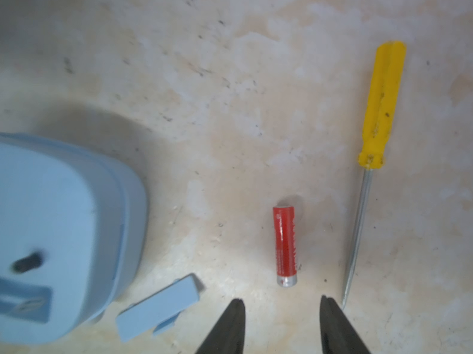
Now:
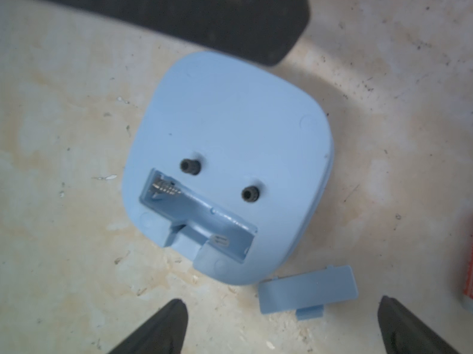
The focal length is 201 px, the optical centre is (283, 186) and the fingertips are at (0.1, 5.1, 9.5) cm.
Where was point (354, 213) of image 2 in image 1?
[185, 231]
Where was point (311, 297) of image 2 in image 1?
[162, 312]
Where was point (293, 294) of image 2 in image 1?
[147, 315]
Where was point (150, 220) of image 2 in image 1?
out of view
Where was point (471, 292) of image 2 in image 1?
[276, 270]
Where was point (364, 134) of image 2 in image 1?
[175, 161]
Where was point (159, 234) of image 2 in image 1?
out of view
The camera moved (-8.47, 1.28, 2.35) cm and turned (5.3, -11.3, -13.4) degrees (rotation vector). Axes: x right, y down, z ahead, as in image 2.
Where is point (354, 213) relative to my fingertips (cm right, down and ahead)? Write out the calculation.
Same point in image 1: (185, 231)
Lens distortion: small
With the camera's turn undone = (185, 231) rotated by (-5.3, 11.3, 13.4) degrees = (219, 228)
Disparity in x = 219 - 354 = -135 px
Pixels from centre = 219 - 283 = -64 px
Depth = (focal length * move right - pixels from centre * move ahead) / disparity = (201 * (-8.47) - (-64) * 2.35) / (-135) = (-1702.47 - (-150.4)) / (-135) = -1552.07 / (-135) = 11.5 cm
Right of the camera = (x - centre x) * depth / focal length = (354 - 283) * 11.5 / 201 = 4.1 cm
Down from the camera = (y - centre y) * depth / focal length = (213 - 186) * 11.5 / 201 = 1.5 cm
From the fingertips = (right, down, depth) - fingertips = (4.1, 1.5, 11.5) - (0.1, 5.1, 9.5) = (4.0, -3.6, 2.0) cm
Would the fingertips close on that exact spot? no
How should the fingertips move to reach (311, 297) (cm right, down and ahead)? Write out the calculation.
Same point in image 1: (162, 312)
Lens distortion: small
With the camera's turn undone = (162, 312) rotated by (-5.3, 11.3, 13.4) degrees = (180, 298)
Disparity in x = 180 - 311 = -131 px
Pixels from centre = 180 - 283 = -103 px
Depth = (focal length * move right - pixels from centre * move ahead) / disparity = (201 * (-8.47) - (-103) * 2.35) / (-131) = (-1702.47 - (-242.05)) / (-131) = -1460.42 / (-131) = 11.1 cm
Right of the camera ~ 1.5 cm
Down from the camera ~ 5.7 cm
From the fingertips = (right, down, depth) - fingertips = (1.5, 5.7, 11.1) - (0.1, 5.1, 9.5) = (1.4, 0.6, 1.6) cm
Would the fingertips close on that exact spot? maybe
